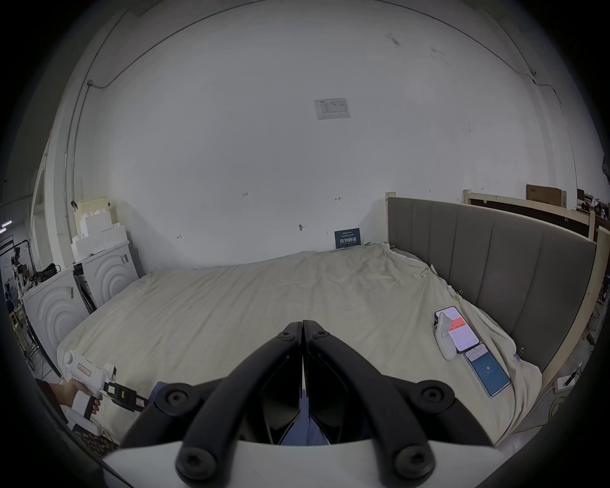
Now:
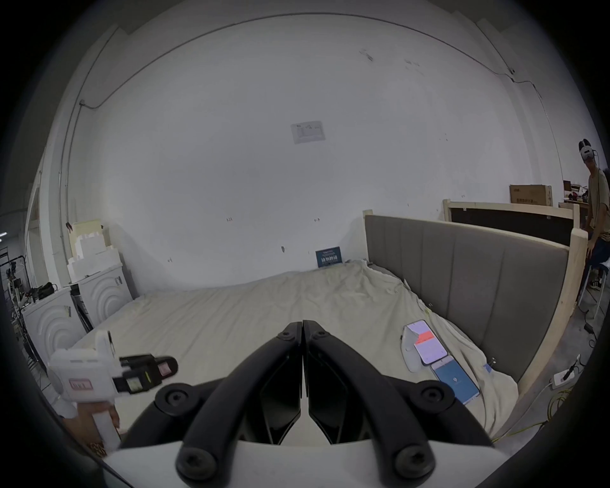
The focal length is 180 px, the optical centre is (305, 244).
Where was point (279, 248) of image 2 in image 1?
[296, 227]
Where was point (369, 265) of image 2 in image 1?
[391, 248]
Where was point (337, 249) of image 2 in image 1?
[357, 230]
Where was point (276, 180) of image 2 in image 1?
[296, 156]
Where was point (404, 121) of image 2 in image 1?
[429, 107]
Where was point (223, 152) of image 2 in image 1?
[240, 125]
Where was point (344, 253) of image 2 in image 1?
[364, 235]
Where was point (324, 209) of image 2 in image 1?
[346, 188]
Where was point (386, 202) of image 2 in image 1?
[409, 186]
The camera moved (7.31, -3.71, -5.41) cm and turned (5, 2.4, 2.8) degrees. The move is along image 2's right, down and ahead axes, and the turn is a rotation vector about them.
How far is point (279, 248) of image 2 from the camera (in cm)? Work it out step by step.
Match in image 1: (296, 227)
Lens distortion: small
Corrected for the turn = (296, 227) rotated by (-5, -2.4, -2.8) degrees = (288, 243)
Shift in x = 288 − 279 = 9 px, too small to triangulate
Estimated depth ≈ 127.5 cm
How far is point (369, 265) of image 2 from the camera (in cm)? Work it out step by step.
Match in image 1: (391, 248)
Lens distortion: too large to triangulate
Estimated depth ≈ 103.5 cm
